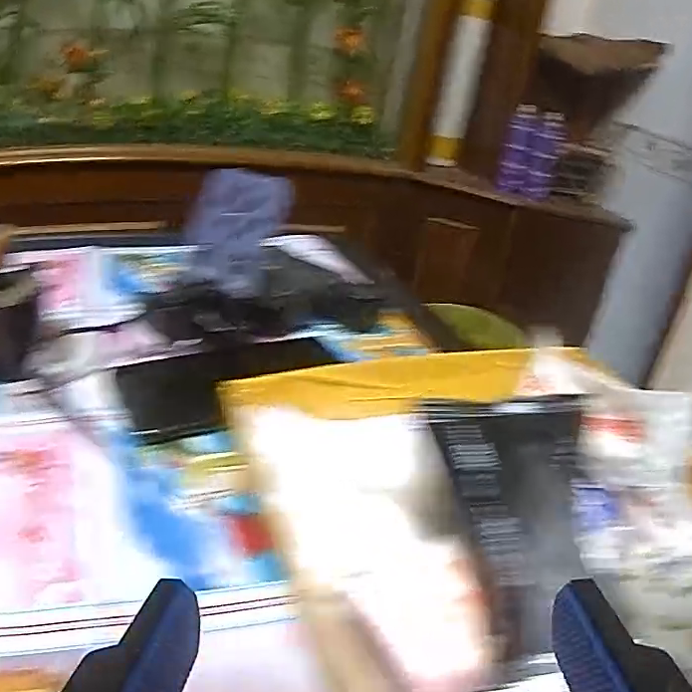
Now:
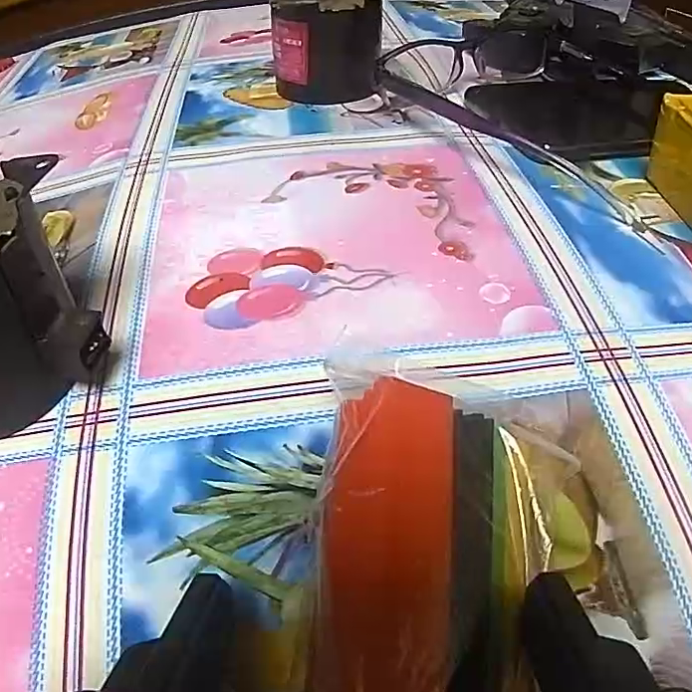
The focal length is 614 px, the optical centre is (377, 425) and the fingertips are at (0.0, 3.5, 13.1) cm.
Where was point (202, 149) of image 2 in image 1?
out of view
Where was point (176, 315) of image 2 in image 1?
out of view
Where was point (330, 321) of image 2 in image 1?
out of view
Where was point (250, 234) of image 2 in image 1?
out of view
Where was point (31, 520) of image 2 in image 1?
out of view
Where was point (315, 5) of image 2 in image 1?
out of view
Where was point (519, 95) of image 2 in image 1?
[146, 375]
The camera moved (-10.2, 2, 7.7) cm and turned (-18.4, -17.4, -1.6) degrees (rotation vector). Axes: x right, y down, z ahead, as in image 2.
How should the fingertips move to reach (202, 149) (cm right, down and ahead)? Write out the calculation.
Match in image 1: out of view, so can't triangulate
Depth ≈ 25.3 cm
Right of the camera ≈ -8.0 cm
Down from the camera ≈ -12.6 cm
Offset = (right, down, depth) - fingertips = (-8.0, -12.6, 25.3) - (0.0, 3.5, 13.1) = (-8.0, -16.1, 12.2) cm
Would the fingertips close on that exact spot? no
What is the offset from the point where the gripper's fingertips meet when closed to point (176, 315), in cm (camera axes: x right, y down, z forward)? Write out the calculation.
Match in image 1: out of view, so can't triangulate
Depth ≈ 18.4 cm
Right of the camera ≈ -6.3 cm
Down from the camera ≈ -3.5 cm
Offset = (right, down, depth) - fingertips = (-6.3, -3.5, 18.4) - (0.0, 3.5, 13.1) = (-6.3, -7.0, 5.3) cm
Would the fingertips close on that exact spot? no
